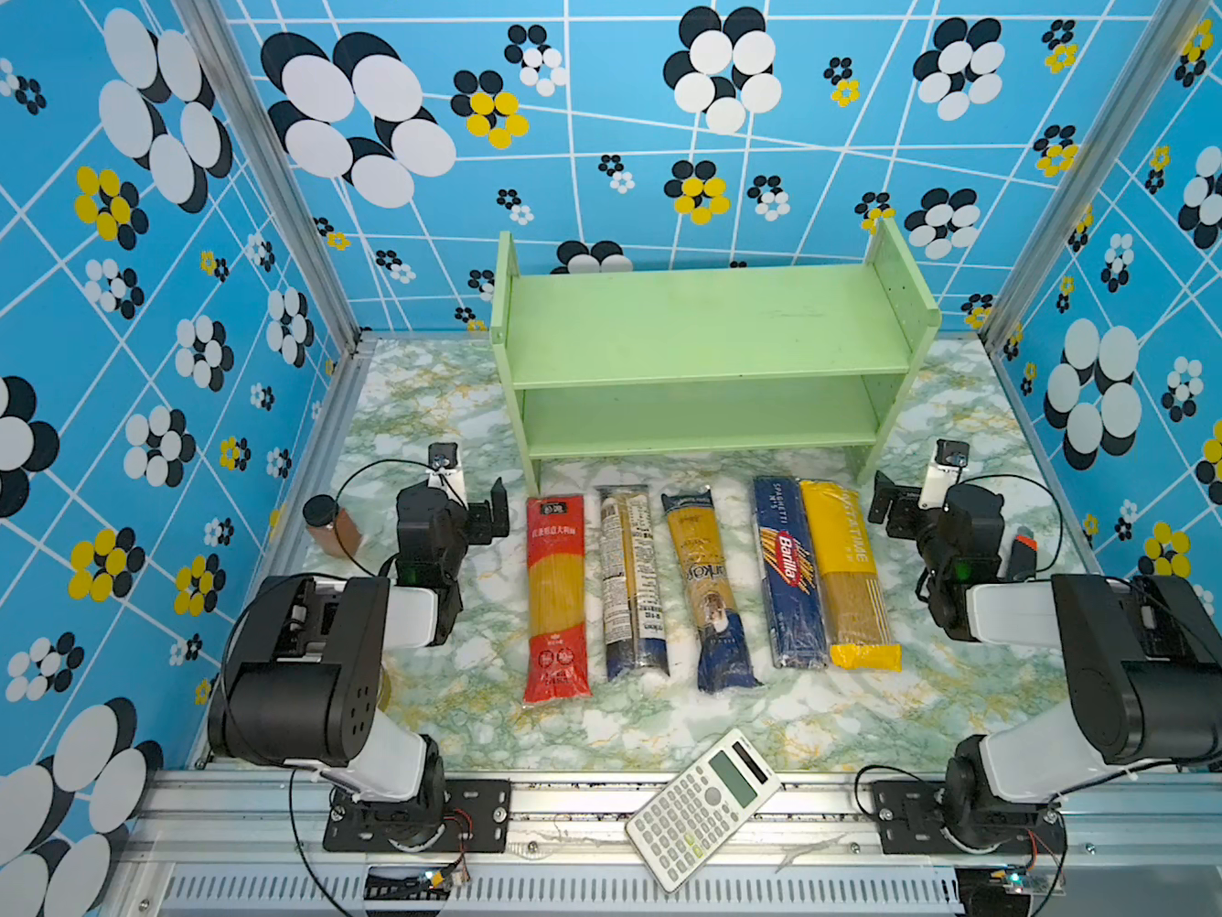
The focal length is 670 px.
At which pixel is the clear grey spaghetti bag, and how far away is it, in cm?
(634, 619), 86.4 cm
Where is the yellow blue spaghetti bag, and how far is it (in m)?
(723, 658), 0.826 m
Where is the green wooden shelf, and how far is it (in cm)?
(594, 363), 80.1 cm
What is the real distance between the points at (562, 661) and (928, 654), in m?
0.47
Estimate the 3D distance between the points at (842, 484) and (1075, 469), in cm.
37.2
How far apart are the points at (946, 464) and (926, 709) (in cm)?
30.3
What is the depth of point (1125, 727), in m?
0.44
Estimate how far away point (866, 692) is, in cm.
84.0
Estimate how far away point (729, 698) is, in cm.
83.0
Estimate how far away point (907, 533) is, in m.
0.87
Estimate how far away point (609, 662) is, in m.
0.85
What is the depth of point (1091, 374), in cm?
101.0
